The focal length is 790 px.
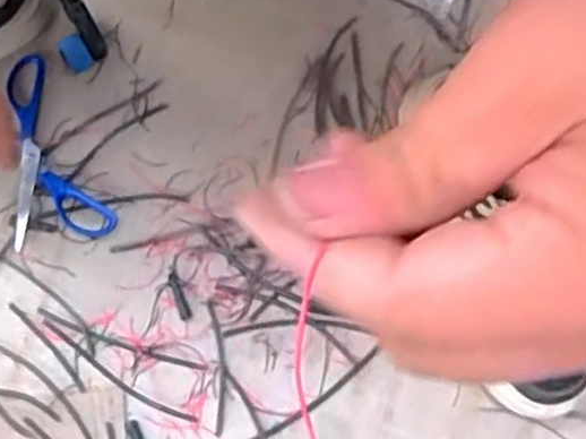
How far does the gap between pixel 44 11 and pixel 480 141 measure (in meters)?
0.59

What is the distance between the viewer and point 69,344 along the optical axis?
63.0 centimetres

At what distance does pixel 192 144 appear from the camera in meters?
0.67

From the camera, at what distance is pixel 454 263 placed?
14.4 cm

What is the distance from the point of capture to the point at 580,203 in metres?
0.14

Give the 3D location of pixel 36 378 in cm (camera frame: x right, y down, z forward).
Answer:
(-20.1, 12.4, 62.1)

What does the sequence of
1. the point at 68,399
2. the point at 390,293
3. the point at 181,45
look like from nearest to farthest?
the point at 390,293 < the point at 68,399 < the point at 181,45

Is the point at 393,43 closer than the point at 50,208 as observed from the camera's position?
No

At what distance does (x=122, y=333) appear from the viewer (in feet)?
2.09

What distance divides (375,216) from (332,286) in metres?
0.02

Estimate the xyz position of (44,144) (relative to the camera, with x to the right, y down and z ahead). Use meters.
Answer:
(-0.209, -0.062, 0.645)

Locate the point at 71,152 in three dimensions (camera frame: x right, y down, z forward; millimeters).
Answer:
(-186, -56, 649)

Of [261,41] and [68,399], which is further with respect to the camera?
[261,41]

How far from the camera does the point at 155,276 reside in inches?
25.47

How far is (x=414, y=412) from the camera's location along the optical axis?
663 mm

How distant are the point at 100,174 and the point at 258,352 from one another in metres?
0.19

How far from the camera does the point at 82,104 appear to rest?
2.164 feet

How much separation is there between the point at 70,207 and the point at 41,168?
4.2cm

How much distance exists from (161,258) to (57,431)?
15.3 cm

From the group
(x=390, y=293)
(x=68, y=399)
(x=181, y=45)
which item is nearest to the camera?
(x=390, y=293)

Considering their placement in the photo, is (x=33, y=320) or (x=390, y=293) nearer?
(x=390, y=293)

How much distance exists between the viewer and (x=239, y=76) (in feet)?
2.26

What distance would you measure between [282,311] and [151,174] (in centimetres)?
15.5
